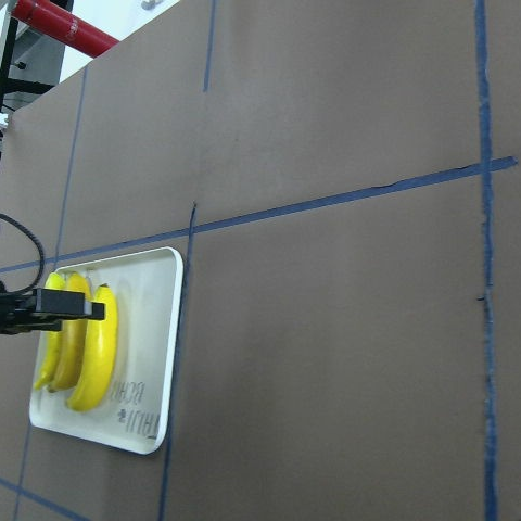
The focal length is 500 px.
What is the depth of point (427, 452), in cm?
41.0
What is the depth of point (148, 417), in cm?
65.5
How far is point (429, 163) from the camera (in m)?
0.46
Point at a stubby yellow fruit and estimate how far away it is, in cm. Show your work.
Location: (89, 391)
Opposite edges: (83, 410), (113, 294)
Size in pixels = √((113 - 83)² + (410 - 294)²) = 120 px
Actual size ≈ 16.8 cm
Distance = focal length × actual size / size in pixels = 500 × 16.8 / 120 = 70.0 cm
